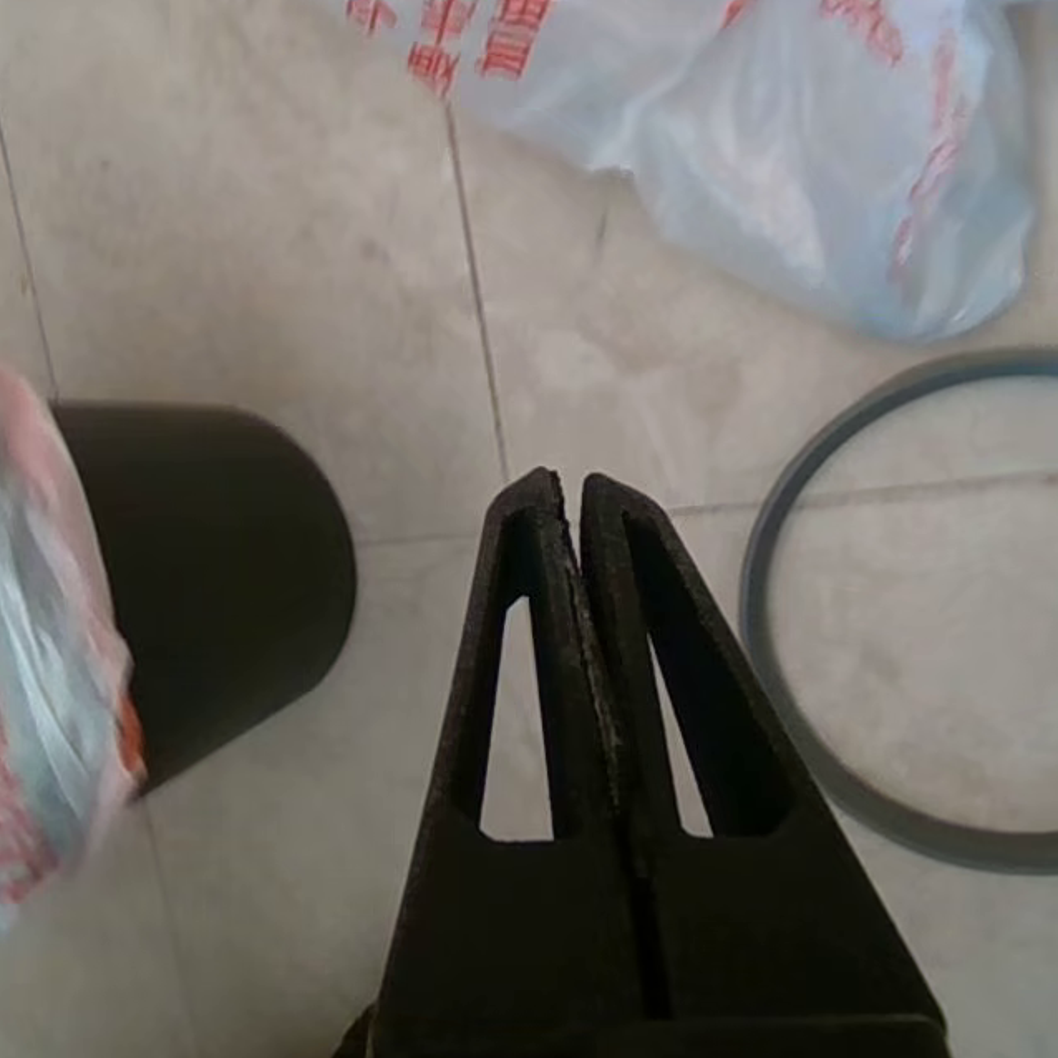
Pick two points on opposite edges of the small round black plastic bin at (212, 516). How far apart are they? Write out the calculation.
Physical size ≈ 17.1 cm
Opposite edges: (185, 407), (264, 719)
Size in pixels = sqrt((264 - 185)^2 + (719 - 407)^2) = 322 px
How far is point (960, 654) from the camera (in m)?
0.522
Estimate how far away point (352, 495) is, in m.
0.625
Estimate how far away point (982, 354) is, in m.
0.488
